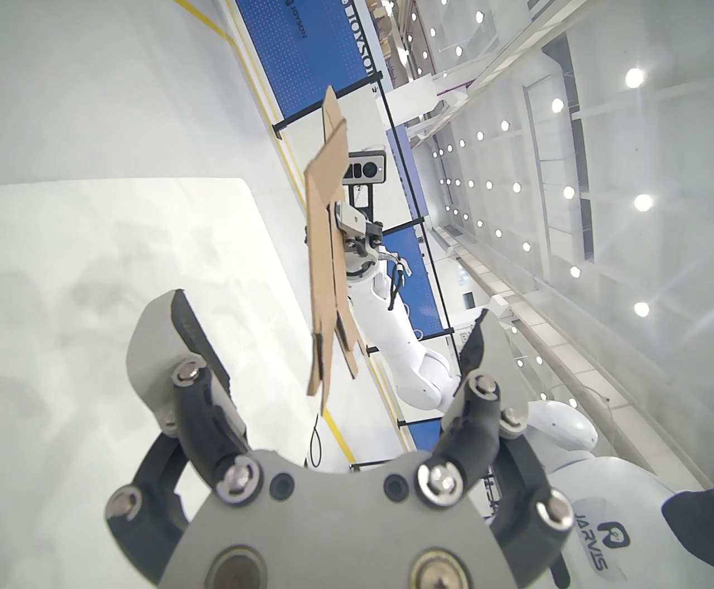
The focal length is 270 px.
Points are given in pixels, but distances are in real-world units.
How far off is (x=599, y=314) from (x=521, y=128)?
11.749ft

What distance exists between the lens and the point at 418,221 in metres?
2.99

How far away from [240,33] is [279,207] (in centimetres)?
188.3

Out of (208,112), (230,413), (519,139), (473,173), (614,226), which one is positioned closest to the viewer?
(230,413)

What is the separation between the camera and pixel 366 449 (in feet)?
8.32

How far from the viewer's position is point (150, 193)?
0.37 m

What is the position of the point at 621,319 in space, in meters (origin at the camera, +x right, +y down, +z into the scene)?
(4.373, 0.317, 3.889)

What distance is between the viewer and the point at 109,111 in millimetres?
988

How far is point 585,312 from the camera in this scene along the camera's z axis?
4518mm

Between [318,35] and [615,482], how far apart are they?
3.51m

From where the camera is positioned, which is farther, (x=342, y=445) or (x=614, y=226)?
(x=614, y=226)

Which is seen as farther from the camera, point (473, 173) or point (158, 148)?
point (473, 173)

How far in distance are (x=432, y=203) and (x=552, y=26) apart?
4.28 meters

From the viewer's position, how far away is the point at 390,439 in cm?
338.0

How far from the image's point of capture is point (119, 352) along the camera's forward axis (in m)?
0.27

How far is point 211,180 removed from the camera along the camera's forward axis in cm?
50.8

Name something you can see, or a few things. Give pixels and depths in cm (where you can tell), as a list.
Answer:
- carton (323, 263)
- blue wall panel (311, 51): 246.6 cm
- table (128, 269): 30.8 cm

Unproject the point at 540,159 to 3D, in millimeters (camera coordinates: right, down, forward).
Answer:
(3556, -2497, 4542)
